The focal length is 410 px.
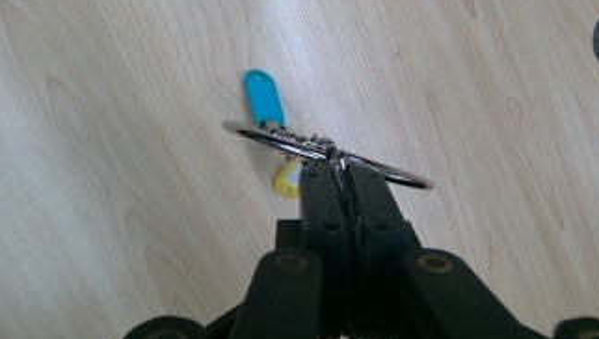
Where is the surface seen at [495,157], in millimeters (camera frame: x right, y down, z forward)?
(146, -9, 299)

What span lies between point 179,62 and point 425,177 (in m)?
0.188

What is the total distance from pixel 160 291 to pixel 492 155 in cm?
25.7

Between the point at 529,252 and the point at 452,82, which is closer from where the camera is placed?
the point at 452,82

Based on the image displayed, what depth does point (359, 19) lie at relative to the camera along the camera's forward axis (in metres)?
0.275

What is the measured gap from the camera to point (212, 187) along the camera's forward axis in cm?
27.5

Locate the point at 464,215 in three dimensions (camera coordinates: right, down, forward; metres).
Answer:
(0.123, 0.034, 0.301)

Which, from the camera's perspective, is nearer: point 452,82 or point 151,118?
point 151,118

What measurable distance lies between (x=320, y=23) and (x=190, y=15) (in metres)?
0.085

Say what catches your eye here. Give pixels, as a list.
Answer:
- key ring (328, 149)

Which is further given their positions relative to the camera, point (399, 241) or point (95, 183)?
point (95, 183)

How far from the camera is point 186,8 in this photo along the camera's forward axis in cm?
26.1

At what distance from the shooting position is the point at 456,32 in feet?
0.934

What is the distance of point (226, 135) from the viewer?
0.273 meters

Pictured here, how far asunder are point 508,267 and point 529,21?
0.606 ft

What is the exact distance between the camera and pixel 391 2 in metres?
0.277

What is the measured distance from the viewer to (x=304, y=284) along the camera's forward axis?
0.218ft

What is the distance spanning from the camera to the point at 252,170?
27.7 cm
